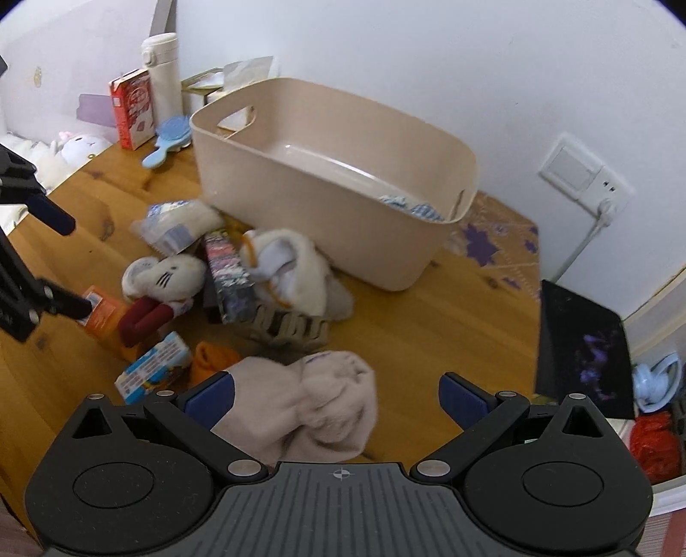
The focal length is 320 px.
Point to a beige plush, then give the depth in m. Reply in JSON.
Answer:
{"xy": [309, 403], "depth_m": 0.185}

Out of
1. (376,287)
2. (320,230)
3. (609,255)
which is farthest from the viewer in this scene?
(609,255)

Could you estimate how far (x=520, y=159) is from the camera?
41.5 centimetres

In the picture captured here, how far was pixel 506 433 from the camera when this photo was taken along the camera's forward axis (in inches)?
2.72

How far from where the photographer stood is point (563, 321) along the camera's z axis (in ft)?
1.486

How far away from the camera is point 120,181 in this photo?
1.170ft

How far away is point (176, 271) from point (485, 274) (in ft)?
1.141

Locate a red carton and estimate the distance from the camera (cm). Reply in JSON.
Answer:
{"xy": [133, 107], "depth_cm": 34.6}

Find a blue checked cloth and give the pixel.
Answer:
(424, 211)

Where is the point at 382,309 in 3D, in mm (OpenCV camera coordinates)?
(36, 7, 323)

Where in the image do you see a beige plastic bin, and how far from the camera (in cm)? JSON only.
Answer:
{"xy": [326, 180], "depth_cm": 24.2}

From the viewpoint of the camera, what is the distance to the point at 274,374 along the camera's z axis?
0.201 m

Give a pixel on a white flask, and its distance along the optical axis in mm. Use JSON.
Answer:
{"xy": [165, 73], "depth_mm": 343}

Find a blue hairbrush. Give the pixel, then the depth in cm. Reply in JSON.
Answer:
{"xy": [169, 137], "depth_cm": 39.1}

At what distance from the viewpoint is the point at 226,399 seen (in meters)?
0.112

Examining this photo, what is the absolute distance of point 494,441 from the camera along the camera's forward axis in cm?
6.5

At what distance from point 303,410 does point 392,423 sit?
111 mm

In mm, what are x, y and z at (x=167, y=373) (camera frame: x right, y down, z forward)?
(-133, 53, 208)

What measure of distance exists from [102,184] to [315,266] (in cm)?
36.7

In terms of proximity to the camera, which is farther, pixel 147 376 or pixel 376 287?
pixel 376 287

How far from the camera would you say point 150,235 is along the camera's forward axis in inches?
9.66

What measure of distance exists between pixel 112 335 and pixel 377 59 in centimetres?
50.5
